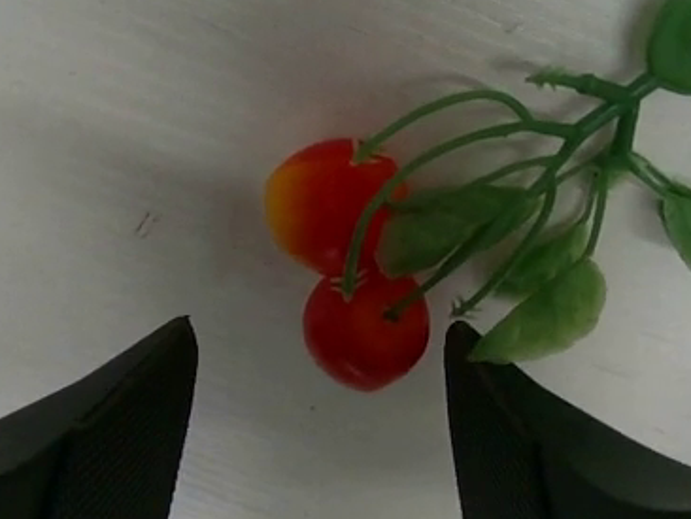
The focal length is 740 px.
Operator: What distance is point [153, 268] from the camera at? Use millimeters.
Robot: 152 millimeters
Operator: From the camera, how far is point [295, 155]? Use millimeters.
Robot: 130 millimeters
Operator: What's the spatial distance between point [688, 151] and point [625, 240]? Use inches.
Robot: 0.8 inches
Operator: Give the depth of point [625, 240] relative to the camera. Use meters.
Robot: 0.140 meters
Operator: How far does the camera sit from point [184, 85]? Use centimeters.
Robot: 12.9 centimeters
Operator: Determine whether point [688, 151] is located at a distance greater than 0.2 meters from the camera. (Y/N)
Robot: N
